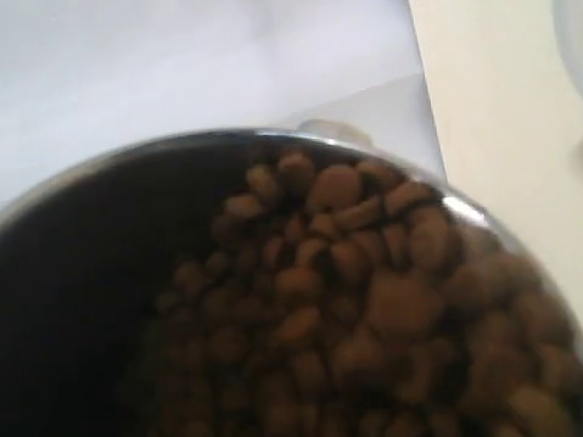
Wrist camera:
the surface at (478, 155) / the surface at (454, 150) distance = 26 mm
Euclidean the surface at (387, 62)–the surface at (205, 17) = 132 mm
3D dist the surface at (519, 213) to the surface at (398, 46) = 140 mm
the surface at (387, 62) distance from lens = 423 mm
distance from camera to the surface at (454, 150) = 447 mm
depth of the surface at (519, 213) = 410 mm
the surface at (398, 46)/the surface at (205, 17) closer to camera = The surface at (205, 17)
